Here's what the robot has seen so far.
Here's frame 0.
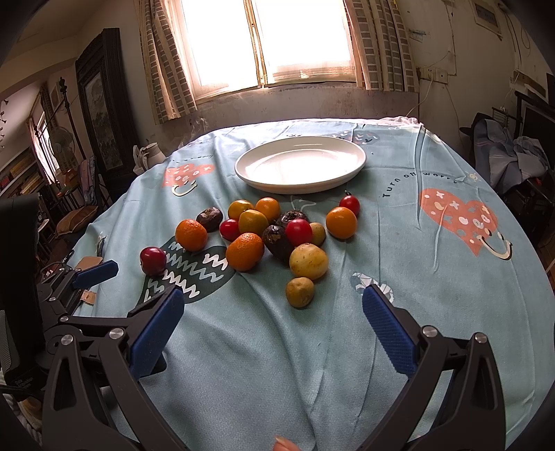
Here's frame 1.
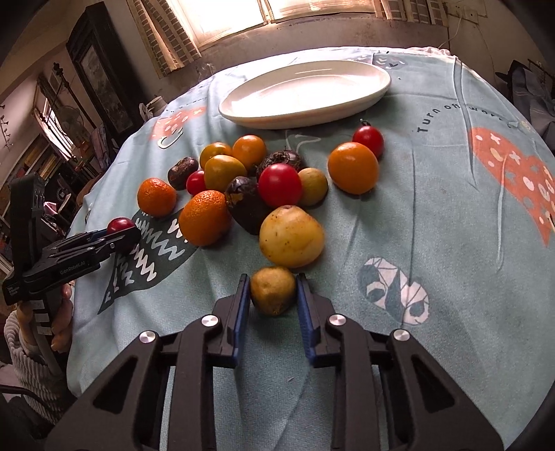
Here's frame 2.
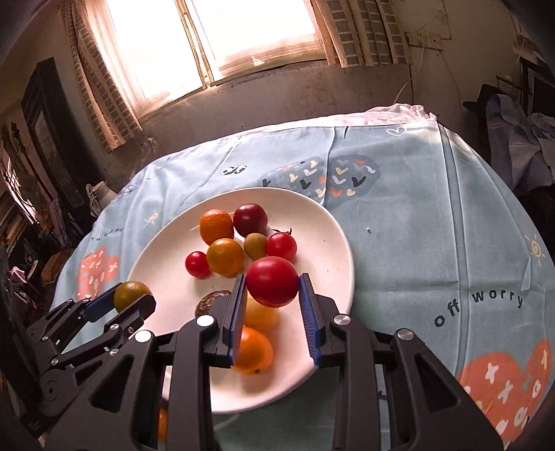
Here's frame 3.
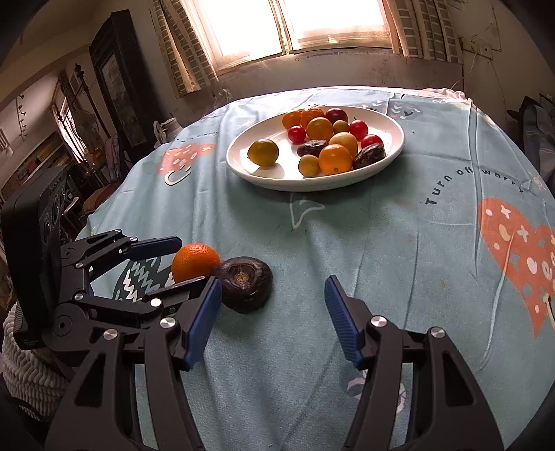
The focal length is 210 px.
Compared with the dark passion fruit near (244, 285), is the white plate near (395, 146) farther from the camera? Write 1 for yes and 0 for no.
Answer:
1
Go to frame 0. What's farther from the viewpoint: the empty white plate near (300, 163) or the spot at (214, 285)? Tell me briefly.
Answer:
Looks like the empty white plate near (300, 163).
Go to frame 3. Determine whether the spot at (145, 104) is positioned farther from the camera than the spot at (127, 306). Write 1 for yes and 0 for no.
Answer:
1
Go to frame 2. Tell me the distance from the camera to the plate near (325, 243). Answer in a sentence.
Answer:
I'd say 202 mm.
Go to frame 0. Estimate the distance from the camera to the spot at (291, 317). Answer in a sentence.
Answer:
Its depth is about 182 mm.
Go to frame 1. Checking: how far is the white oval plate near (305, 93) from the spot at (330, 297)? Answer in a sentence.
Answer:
I'd say 298 mm.
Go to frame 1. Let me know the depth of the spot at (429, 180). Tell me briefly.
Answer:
Close to 128 mm.
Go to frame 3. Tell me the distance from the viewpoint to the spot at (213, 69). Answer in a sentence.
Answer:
The depth is 967 mm.
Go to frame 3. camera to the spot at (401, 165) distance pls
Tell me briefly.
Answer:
Roughly 219 mm.
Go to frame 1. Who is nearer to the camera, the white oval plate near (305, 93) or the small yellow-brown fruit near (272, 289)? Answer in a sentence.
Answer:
The nearer one is the small yellow-brown fruit.
